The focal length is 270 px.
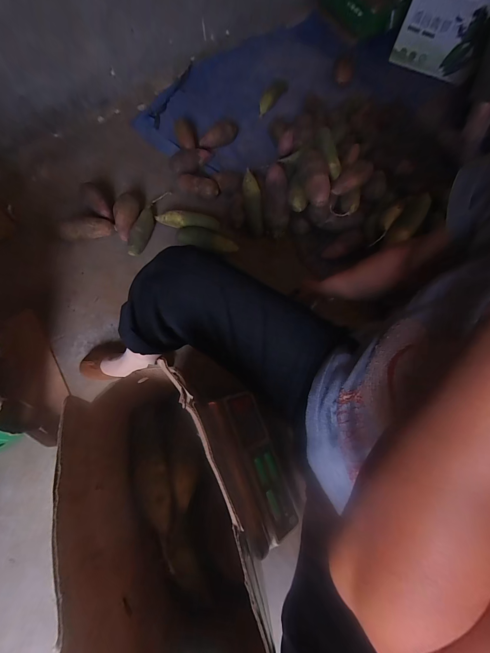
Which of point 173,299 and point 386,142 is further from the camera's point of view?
point 386,142

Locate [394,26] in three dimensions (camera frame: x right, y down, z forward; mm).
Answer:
(775, -1559, 1401)

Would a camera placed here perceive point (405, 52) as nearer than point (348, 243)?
No

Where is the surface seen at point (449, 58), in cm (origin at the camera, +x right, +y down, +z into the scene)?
(88.1, -115.6, 116.2)

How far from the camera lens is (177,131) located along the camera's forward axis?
3.332 ft

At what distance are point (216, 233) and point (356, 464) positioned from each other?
0.781 meters

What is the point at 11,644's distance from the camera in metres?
0.560

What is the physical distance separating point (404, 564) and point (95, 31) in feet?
5.080

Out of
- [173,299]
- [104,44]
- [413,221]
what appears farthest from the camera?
[104,44]

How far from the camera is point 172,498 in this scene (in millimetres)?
434

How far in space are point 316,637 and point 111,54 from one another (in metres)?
1.688

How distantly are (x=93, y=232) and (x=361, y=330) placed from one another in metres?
0.869

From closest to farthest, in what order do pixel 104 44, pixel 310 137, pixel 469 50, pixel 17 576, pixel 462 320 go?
pixel 462 320 < pixel 17 576 < pixel 310 137 < pixel 104 44 < pixel 469 50

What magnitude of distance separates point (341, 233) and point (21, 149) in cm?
121.7

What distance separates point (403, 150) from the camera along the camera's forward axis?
110.5cm

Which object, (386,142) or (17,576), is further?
(386,142)

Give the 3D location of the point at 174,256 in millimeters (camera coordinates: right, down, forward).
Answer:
(-105, -104, 400)

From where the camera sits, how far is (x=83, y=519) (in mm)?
305

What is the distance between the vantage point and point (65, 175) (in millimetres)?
1104

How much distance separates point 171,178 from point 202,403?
2.634ft

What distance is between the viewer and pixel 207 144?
1070 millimetres

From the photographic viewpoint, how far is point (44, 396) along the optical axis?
28.42 inches

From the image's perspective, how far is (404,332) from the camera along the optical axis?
0.250m
